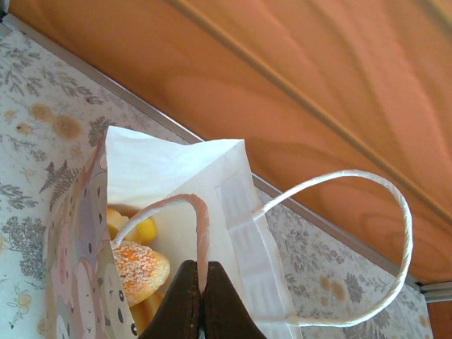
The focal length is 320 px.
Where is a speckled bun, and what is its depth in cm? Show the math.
Pixel: (144, 269)
Edge pixels: (136, 243), (152, 294)
Apparent size = sqrt((152 - 136)**2 + (294 - 243)**2) = 53 px
Physical size ~ 4.4 cm
Depth = focal length * physical size / apparent size = 320 * 4.4 / 53 = 26.6 cm
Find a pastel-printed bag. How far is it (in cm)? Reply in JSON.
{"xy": [135, 169], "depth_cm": 24.5}
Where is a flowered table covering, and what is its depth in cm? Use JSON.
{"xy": [22, 119], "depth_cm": 43.4}
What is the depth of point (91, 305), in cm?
18.9
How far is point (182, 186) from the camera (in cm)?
29.0
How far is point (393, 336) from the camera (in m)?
0.676
